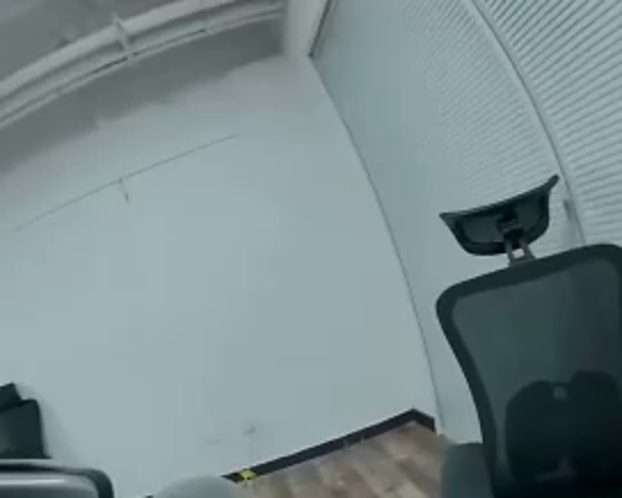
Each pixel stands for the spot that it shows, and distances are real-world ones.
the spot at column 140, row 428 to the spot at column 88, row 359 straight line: 58 centimeters
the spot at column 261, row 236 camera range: 219 centimeters
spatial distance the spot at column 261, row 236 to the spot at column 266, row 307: 44 centimeters
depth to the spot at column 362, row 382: 219 centimeters
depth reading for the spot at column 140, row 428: 181 centimeters
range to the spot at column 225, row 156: 224 centimeters
